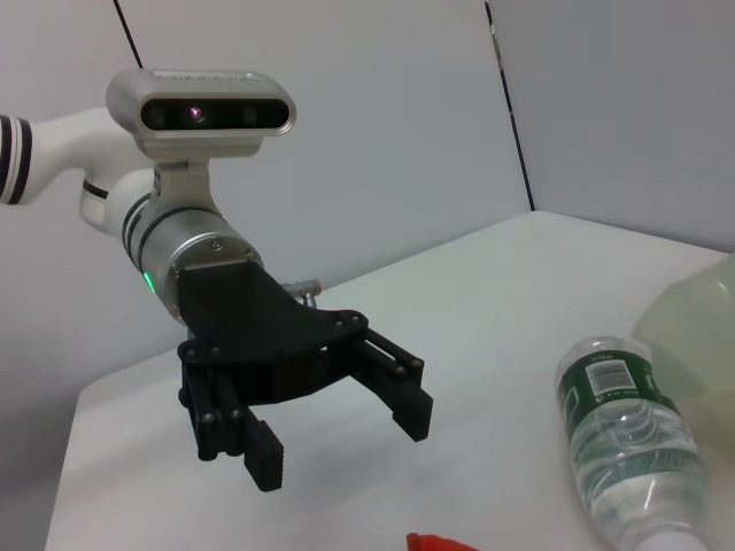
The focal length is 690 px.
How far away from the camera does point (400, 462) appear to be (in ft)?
1.510

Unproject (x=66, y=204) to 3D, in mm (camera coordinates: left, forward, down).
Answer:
(333, 755, -78)

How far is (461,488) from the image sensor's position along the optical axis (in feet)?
1.364

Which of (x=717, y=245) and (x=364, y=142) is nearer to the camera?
(x=717, y=245)

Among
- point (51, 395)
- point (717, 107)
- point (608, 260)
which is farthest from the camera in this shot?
point (51, 395)

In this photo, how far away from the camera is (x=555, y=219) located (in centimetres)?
84.8

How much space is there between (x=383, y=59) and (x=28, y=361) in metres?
0.530

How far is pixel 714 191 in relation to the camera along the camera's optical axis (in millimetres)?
609

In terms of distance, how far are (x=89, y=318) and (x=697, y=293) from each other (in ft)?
2.072

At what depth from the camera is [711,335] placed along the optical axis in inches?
16.93

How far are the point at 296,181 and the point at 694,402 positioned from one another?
22.30 inches

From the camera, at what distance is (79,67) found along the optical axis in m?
0.729

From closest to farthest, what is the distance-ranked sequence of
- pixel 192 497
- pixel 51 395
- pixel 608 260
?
pixel 192 497 < pixel 608 260 < pixel 51 395

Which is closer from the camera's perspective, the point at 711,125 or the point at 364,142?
the point at 711,125

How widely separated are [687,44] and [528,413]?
0.337 m

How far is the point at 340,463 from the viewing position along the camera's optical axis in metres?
0.480

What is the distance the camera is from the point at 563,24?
2.347 feet

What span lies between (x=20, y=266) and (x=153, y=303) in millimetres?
142

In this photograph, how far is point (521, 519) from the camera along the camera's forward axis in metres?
0.378

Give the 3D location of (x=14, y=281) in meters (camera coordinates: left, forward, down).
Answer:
(0.390, 0.759, 0.005)

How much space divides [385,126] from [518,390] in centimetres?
43.9

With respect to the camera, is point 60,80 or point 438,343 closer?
point 438,343

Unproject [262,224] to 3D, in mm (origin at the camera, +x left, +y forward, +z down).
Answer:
(135, 833, -63)
